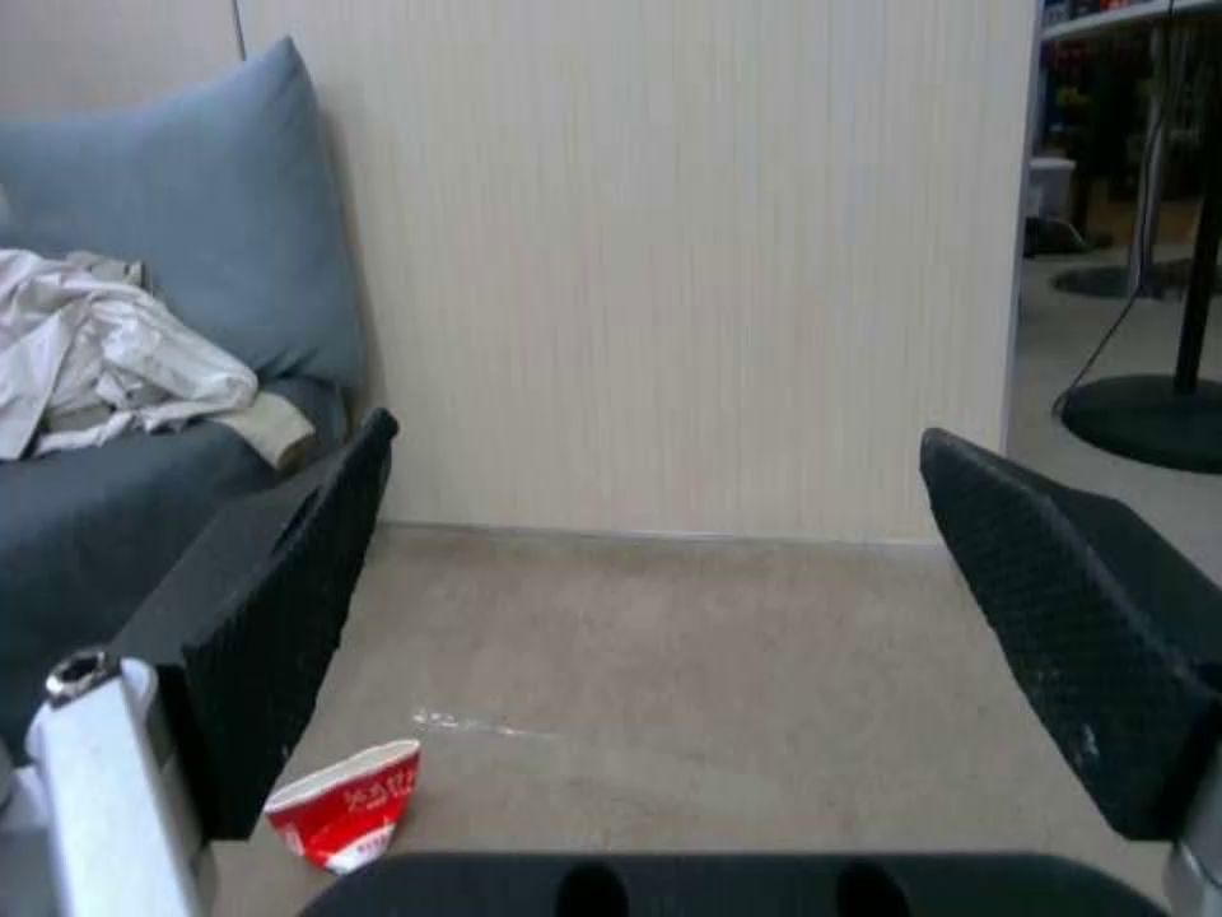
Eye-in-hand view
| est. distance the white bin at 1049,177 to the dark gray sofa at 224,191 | 340.6 cm |
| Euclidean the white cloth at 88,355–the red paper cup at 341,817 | 70.9 cm |
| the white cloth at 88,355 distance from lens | 93.9 cm |
